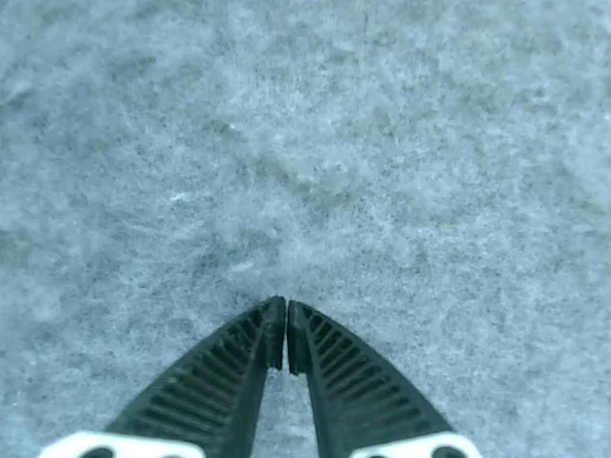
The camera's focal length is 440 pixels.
I need to know: is the spot at [513, 134] over 0.2 m from the camera? (Y/N)
=> N
How far apart are the spot at [505, 327] and the spot at [14, 378] in real space, point to point?
=> around 0.150 m
What is the distance between the camera and the spot at [480, 193]?
=> around 0.137 m
How far does the spot at [7, 31] lie from the point of view of this shot?
=> around 0.155 m
Distance of the spot at [505, 327] from the lens?
=> around 0.130 m
